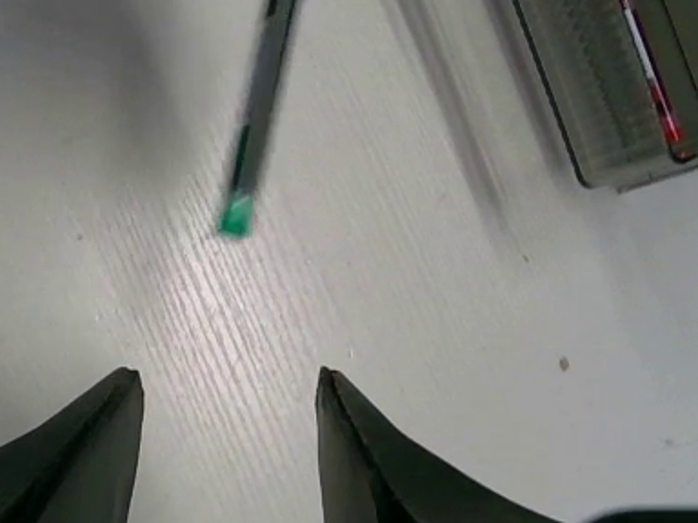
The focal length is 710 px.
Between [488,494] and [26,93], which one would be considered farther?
[26,93]

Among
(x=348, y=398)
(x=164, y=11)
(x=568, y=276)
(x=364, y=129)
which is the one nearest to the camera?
(x=348, y=398)

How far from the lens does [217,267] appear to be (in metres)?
0.308

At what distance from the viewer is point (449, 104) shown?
0.360 metres

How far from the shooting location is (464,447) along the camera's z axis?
13.36 inches

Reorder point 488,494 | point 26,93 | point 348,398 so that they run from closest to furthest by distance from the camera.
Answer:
point 488,494, point 348,398, point 26,93

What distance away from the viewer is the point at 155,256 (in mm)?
299

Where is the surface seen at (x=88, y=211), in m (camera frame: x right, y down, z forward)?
(-0.110, -0.021, 0.291)

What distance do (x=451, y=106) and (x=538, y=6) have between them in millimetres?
57

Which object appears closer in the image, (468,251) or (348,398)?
(348,398)

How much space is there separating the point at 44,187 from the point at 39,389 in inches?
3.30

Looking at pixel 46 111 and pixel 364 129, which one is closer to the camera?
pixel 46 111

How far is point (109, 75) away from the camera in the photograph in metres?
0.302

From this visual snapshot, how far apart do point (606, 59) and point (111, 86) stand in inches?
8.38

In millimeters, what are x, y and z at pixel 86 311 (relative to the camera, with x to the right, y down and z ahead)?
(-109, 21, 285)

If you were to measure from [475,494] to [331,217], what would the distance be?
249 mm

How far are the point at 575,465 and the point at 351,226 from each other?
0.534 feet

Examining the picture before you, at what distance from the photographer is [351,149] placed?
13.32 inches

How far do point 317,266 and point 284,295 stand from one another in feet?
0.067

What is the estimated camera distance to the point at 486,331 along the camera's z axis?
0.351 m

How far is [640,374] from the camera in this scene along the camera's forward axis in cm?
38.1

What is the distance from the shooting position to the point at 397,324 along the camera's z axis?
0.335 meters

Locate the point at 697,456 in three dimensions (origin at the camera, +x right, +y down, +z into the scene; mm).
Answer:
(180, 102, 387)
